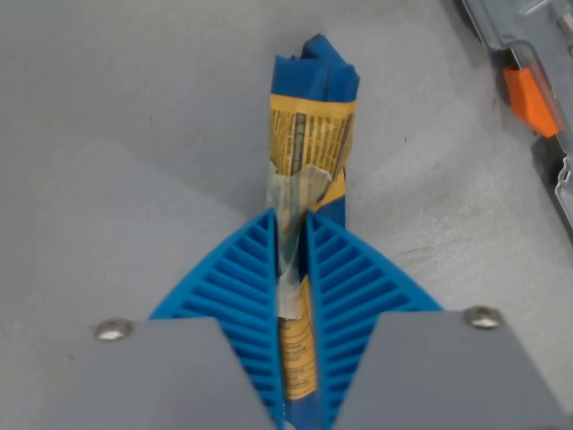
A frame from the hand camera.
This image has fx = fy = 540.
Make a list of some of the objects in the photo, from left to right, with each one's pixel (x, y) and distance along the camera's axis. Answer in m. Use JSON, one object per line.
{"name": "orange plastic piece", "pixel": [527, 102], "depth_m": 0.185}
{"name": "gray metal device", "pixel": [538, 34], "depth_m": 0.174}

